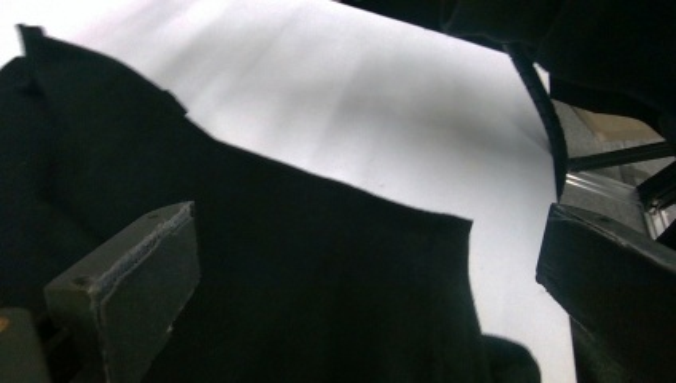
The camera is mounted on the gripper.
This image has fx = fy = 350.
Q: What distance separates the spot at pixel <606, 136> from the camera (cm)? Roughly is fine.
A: 137 centimeters
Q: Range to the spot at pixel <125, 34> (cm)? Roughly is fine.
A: 27 centimeters
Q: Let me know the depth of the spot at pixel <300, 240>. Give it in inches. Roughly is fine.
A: 7 inches
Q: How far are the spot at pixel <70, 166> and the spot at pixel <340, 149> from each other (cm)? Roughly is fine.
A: 15 centimeters
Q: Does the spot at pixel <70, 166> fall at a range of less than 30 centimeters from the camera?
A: yes
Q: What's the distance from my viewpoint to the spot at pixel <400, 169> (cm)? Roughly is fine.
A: 23 centimeters
